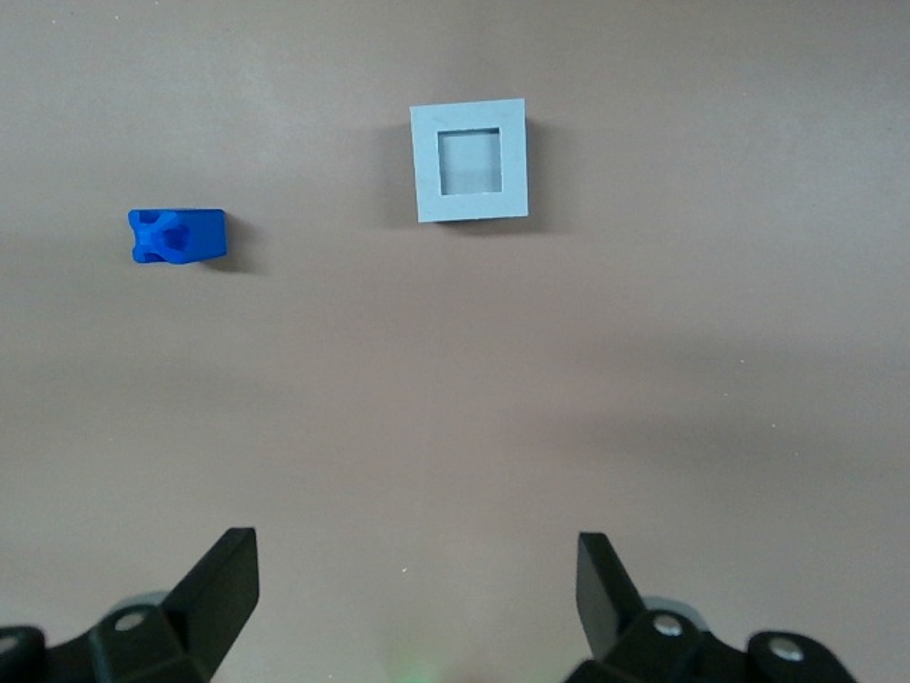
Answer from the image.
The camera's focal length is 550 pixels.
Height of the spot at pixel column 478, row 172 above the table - 0.063m.
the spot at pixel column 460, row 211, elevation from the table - 0.066m.
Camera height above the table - 0.539m.
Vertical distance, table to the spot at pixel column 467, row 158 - 0.064m.
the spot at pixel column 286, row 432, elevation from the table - 0.000m.
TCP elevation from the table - 0.401m.
